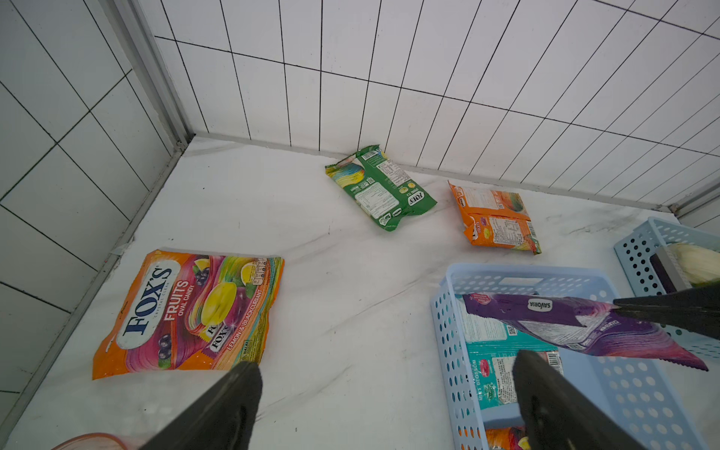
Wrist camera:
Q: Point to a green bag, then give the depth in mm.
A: (380, 186), 456 millimetres
